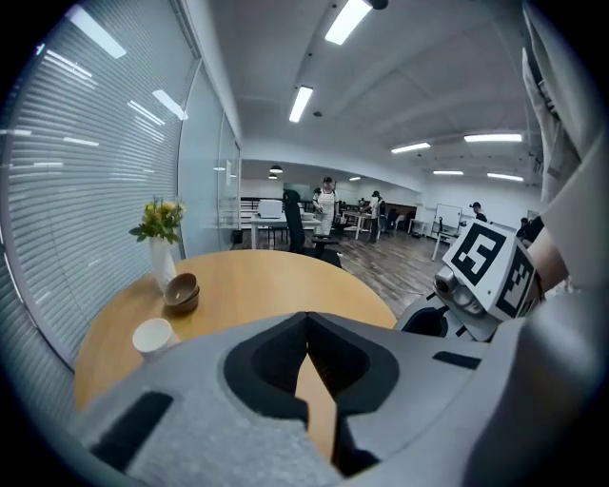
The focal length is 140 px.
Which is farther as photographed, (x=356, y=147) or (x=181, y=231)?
(x=356, y=147)

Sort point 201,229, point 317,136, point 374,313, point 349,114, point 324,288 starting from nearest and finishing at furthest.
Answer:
point 374,313, point 324,288, point 201,229, point 349,114, point 317,136

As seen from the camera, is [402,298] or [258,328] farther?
[402,298]

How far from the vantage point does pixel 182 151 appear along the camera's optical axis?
0.84m

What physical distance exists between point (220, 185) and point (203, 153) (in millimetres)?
832

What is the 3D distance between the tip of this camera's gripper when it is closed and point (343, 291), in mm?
448

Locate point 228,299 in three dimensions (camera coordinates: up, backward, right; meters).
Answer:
(-0.185, -0.424, -0.245)

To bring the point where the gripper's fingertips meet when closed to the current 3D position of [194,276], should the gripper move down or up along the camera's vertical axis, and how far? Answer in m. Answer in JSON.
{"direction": "down", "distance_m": 0.048}

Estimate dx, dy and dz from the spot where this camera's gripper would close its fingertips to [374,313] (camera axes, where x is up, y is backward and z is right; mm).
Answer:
(-170, -291, 216)

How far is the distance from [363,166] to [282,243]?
3949mm

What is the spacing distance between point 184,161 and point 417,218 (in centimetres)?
773.3

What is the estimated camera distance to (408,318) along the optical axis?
0.520 ft

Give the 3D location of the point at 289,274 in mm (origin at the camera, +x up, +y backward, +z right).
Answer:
(-137, -617, -61)

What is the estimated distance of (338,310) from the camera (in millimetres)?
415

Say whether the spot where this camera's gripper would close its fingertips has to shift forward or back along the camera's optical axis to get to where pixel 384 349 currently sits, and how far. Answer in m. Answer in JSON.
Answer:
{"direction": "back", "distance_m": 0.058}

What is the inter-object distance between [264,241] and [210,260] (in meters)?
2.86

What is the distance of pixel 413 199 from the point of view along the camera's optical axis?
5.80m

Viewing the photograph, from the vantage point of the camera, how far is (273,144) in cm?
366.2

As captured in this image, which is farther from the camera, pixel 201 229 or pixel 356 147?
pixel 356 147

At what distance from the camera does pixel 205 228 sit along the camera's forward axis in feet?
5.09

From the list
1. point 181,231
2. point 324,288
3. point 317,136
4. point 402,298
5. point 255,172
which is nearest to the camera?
point 324,288

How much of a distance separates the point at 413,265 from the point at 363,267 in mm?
1262

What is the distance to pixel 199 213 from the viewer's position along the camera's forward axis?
1356 mm

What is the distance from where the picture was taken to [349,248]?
3.35 m

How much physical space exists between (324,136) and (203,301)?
497.3cm

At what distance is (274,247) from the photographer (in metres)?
3.14

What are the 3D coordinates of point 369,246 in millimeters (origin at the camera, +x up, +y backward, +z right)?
(-99, -3579, 1735)
